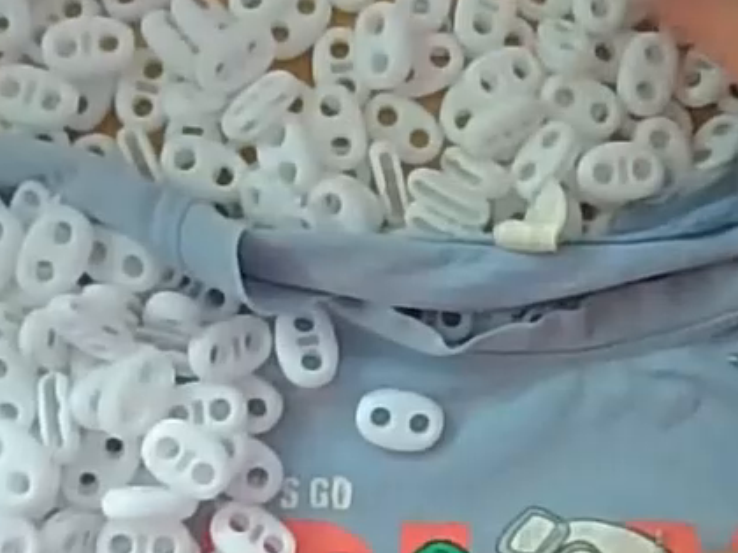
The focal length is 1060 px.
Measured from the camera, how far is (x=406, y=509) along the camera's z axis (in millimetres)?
284

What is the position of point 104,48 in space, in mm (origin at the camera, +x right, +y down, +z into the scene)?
(-67, -58, 274)

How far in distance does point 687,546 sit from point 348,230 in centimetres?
12.6

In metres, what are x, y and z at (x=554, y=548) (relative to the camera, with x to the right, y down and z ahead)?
(0.050, 0.073, 0.285)

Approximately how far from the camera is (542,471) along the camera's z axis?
0.287m

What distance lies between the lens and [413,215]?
271 mm

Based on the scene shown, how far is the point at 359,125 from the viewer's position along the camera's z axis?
10.92 inches

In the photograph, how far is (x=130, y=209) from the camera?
258 mm

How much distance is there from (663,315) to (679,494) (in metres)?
0.050

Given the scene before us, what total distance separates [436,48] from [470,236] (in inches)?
2.10

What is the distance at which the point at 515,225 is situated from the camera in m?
0.260

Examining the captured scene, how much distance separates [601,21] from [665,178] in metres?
0.046

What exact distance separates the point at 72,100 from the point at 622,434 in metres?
0.169

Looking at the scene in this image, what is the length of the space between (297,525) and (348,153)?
0.098 metres

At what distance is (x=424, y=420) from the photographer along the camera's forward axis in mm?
280

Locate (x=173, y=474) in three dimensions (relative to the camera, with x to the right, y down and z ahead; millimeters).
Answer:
(-47, 48, 263)

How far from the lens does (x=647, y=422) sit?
287 mm

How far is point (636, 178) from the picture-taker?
27.1cm
